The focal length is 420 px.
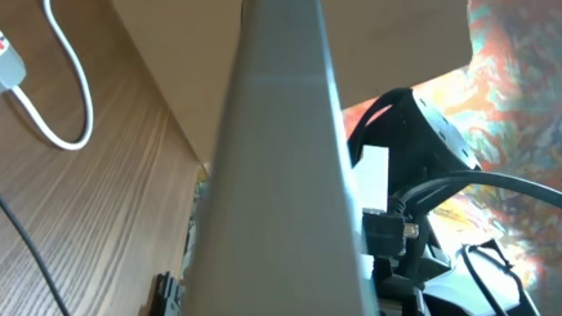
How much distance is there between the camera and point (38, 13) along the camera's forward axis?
54.4 cm

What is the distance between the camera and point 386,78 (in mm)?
889

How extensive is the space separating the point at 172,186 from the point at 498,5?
82.71 inches

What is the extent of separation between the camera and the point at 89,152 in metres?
0.560

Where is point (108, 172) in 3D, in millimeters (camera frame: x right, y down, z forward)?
(-245, 20, 592)

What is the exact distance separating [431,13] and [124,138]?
2.041 feet

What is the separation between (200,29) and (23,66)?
41.6 cm

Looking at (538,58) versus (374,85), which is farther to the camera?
(538,58)

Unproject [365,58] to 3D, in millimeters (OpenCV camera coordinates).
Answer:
(174, -205, 861)

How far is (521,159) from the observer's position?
2.646m

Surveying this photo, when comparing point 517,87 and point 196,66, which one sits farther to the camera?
point 517,87

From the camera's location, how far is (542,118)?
2501 millimetres

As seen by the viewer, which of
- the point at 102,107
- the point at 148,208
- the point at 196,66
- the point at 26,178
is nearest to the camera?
the point at 26,178

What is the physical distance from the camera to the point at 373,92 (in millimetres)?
906

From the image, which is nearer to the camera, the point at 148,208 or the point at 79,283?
the point at 79,283

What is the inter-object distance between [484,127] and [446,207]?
0.612 meters

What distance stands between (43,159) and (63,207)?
0.192 ft

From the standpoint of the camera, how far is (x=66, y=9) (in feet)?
2.013

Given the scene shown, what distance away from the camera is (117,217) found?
57.8 cm

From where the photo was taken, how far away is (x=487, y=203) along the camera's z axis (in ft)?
9.196

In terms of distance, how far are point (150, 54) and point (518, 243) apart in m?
3.007

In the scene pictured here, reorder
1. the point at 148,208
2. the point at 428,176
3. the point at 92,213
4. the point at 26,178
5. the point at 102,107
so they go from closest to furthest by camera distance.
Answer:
1. the point at 428,176
2. the point at 26,178
3. the point at 92,213
4. the point at 102,107
5. the point at 148,208

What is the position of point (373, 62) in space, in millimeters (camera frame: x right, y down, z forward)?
(192, -198, 868)
